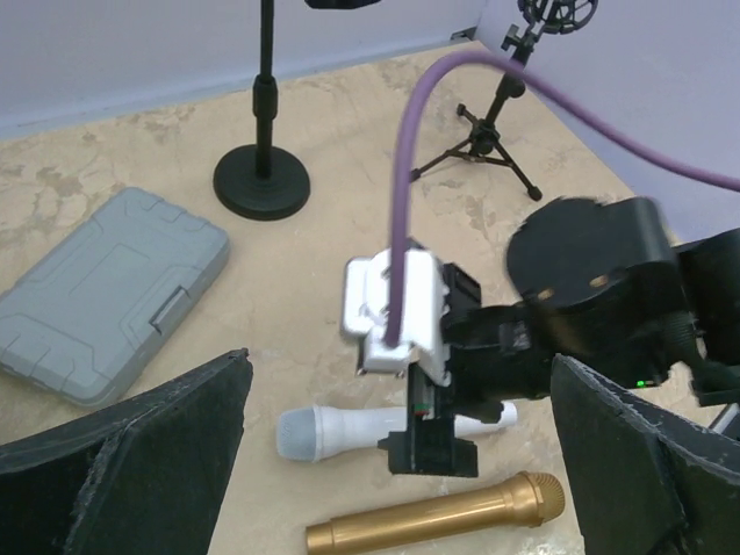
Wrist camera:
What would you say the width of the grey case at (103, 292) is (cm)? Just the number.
12.3
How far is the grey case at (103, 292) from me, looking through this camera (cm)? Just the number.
42.5
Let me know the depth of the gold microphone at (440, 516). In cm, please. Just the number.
42.6
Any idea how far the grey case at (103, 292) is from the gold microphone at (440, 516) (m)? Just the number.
0.347
